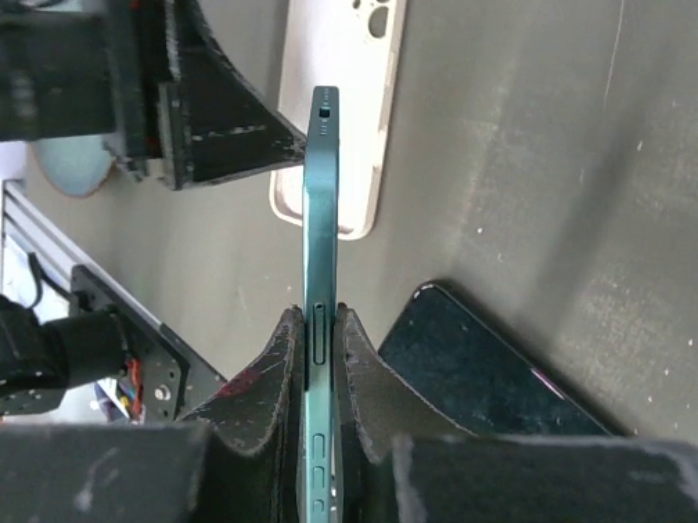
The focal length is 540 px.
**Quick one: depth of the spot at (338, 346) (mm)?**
about 115 mm

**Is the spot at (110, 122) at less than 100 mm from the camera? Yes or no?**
no

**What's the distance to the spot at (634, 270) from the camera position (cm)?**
about 22.4 cm

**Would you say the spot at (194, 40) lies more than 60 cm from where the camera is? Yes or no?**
no

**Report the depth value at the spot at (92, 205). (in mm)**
about 523 mm

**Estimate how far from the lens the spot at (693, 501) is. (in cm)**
about 3.3 cm

